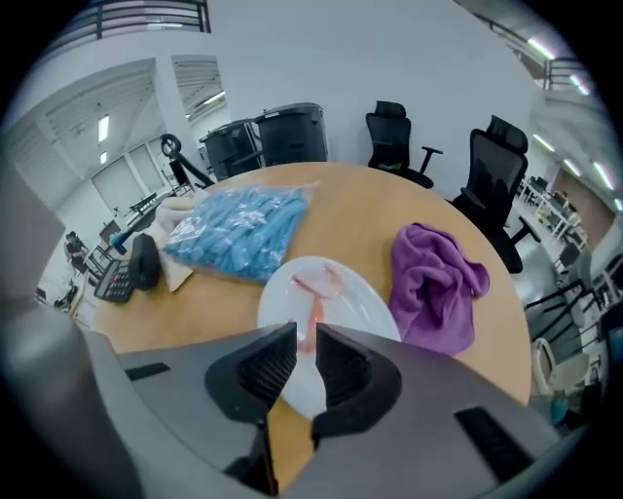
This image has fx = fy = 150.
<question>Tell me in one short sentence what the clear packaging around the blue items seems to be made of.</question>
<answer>It seems to be made of thin transparent plastic.</answer>
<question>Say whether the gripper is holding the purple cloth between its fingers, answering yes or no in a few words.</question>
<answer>No, it isn't.</answer>
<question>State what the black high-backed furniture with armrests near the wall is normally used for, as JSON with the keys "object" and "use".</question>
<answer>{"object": "office chair", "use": "sitting on, such as at a desk"}</answer>
<question>Is the gap between the camera and the spot at <201, 212> smaller than 5 inches? Answer yes or no.</question>
<answer>no</answer>
<question>How much more remote from the camera is the tabletop at <195, 313> than the purple cloth at <438, 284>? Give it in inches. Digits only.</question>
<answer>1.4</answer>
<question>I want to know how far the spot at <206, 284> is from the camera. Give it in inches. Digits only.</question>
<answer>7.5</answer>
